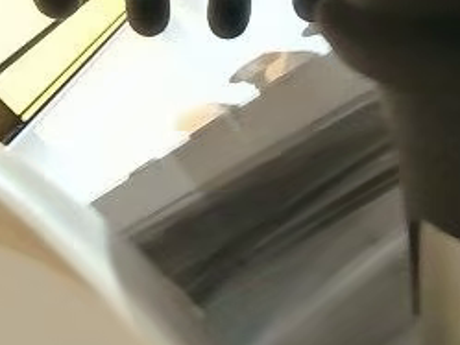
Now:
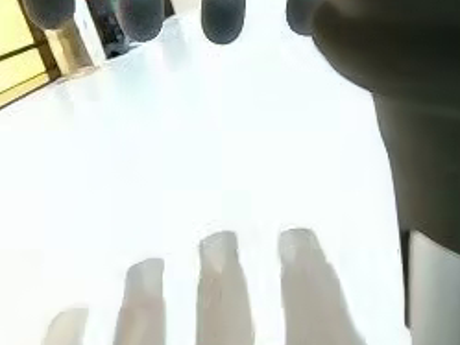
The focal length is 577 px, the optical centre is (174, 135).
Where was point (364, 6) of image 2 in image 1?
on the gripper
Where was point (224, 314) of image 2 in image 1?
out of view
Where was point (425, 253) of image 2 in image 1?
on the gripper
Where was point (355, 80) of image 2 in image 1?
on the gripper
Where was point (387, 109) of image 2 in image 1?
on the gripper
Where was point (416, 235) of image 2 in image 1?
on the gripper
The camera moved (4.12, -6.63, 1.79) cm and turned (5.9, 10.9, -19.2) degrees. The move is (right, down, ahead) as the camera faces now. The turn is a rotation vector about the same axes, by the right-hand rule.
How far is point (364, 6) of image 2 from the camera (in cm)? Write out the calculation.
Same point in image 1: it moves with the camera, so can't triangulate
Estimated depth ≈ 6.0 cm
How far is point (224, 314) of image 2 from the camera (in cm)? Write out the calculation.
Same point in image 1: out of view, so can't triangulate
Estimated depth ≈ 17.3 cm
